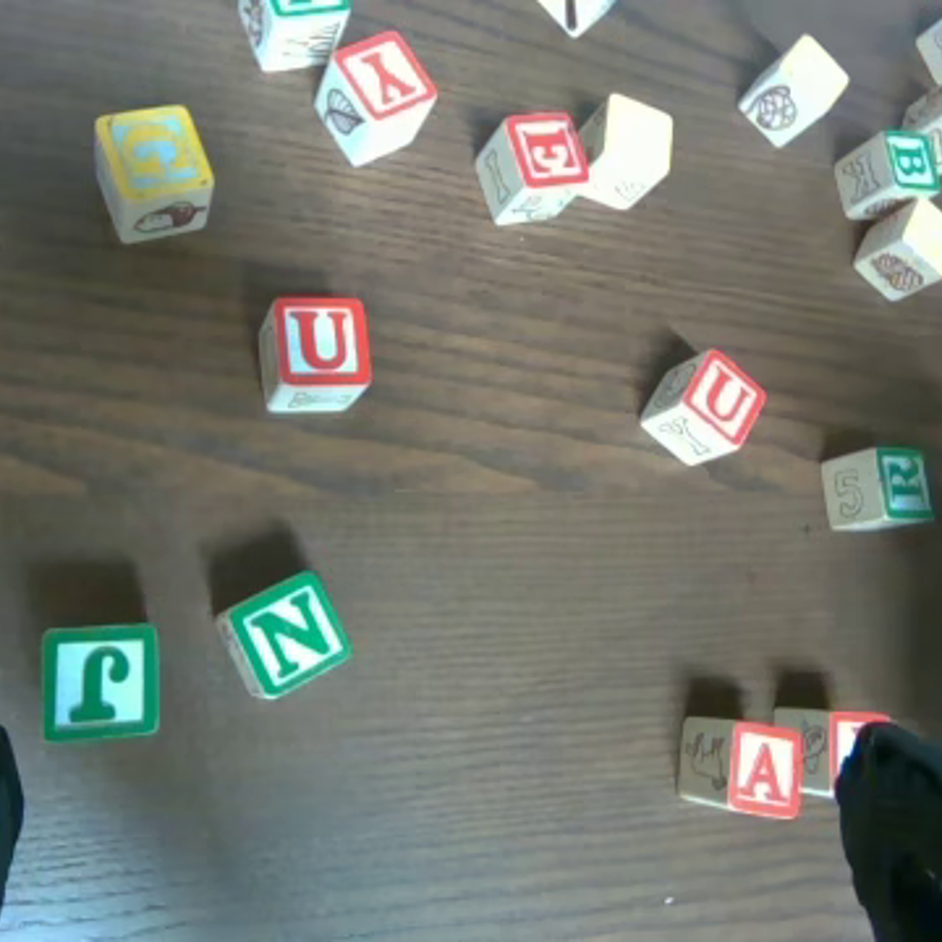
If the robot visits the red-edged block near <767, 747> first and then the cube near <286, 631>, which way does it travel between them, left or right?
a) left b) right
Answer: a) left
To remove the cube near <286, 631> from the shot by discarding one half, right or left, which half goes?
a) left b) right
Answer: a) left
